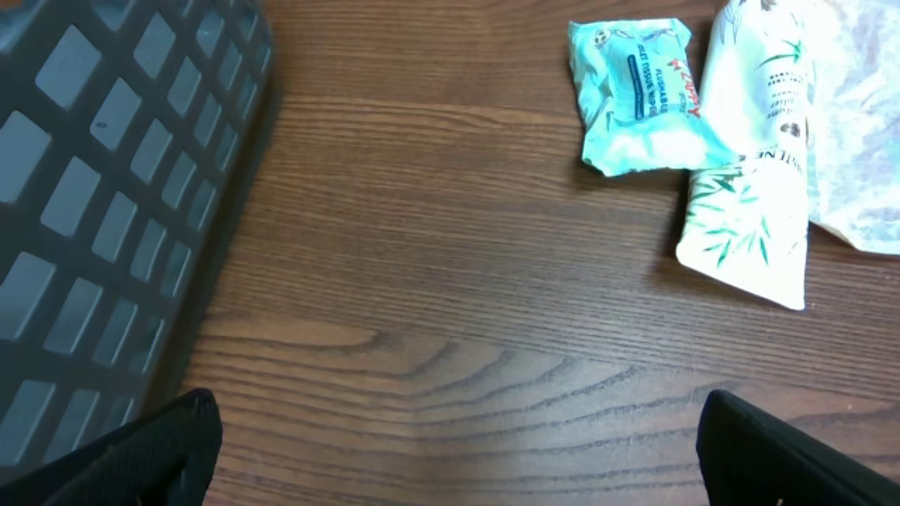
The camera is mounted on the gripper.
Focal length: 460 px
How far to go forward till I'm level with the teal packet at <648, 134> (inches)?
7.2 inches
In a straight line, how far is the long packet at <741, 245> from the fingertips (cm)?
20.0 centimeters
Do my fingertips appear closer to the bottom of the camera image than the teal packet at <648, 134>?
yes
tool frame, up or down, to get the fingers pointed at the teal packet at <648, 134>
up
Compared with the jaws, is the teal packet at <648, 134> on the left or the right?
right
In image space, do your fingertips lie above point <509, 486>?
yes
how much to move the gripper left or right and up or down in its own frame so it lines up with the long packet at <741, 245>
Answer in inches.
5.7 inches right; 0.9 inches down
